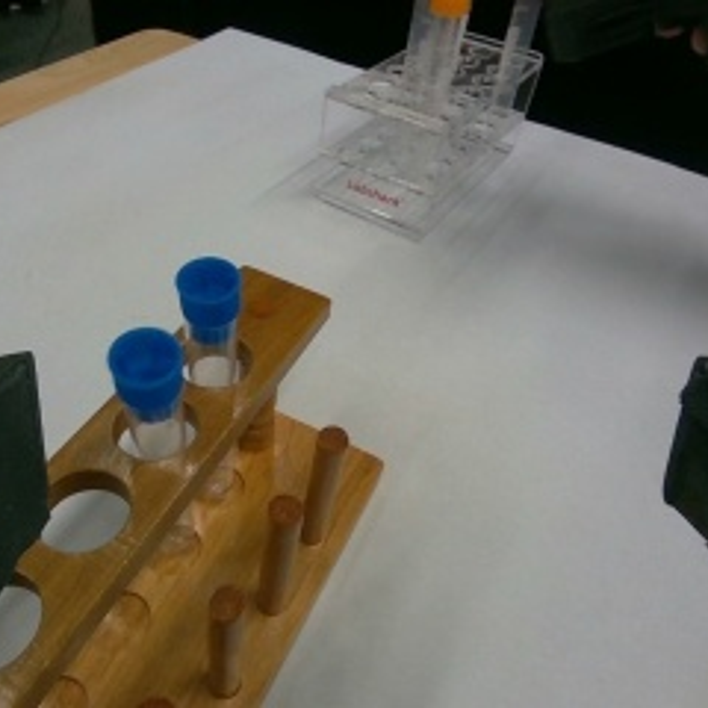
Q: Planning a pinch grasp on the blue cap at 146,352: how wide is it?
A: 1.4cm.
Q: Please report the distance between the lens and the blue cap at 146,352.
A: 14.2cm.
